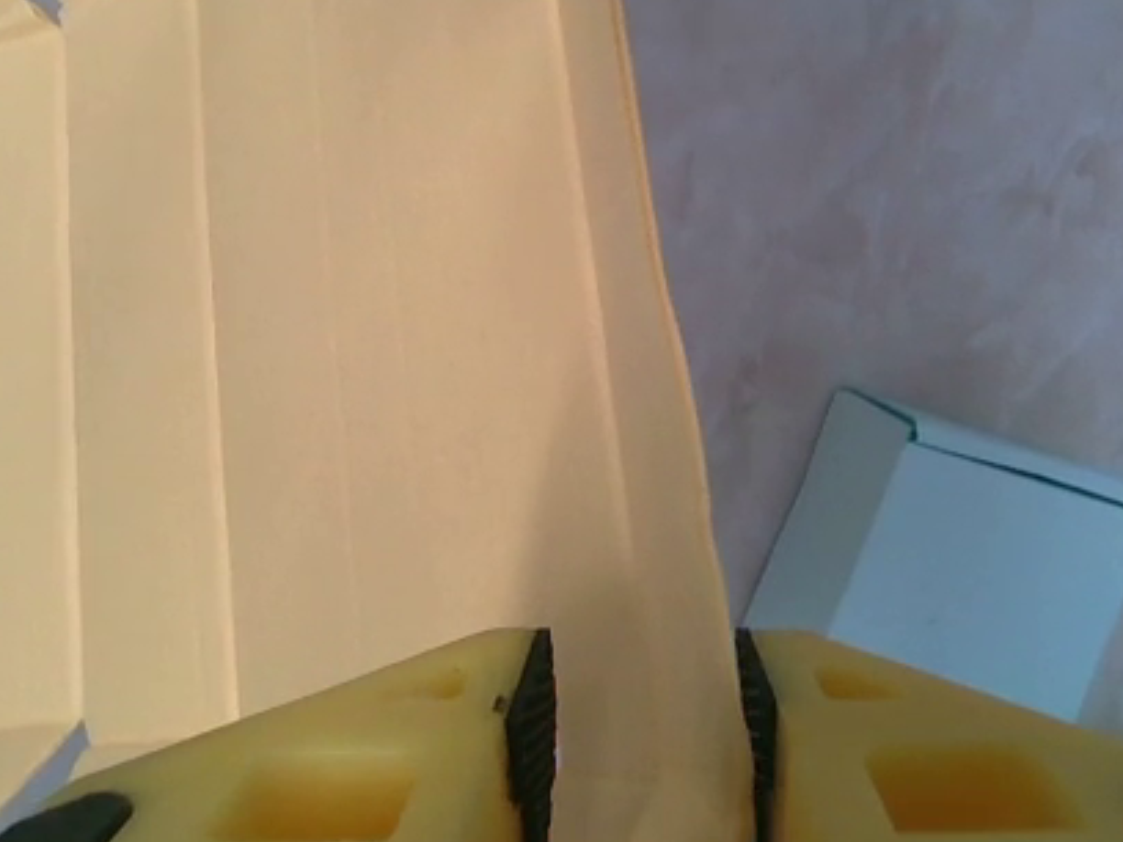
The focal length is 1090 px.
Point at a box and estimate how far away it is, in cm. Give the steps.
Position in the image: (945, 548)
Endpoints: (794, 504), (1116, 616)
Span in the image = sqrt((1116 - 794)^2 + (616 - 504)^2) = 341 px
True span ≈ 11.1 cm
Distance from the camera = focal length * true span / span in the image = 1090 * 11.1 / 341 = 35.5 cm
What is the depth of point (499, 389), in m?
0.135
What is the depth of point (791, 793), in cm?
6.6
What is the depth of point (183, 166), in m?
0.200
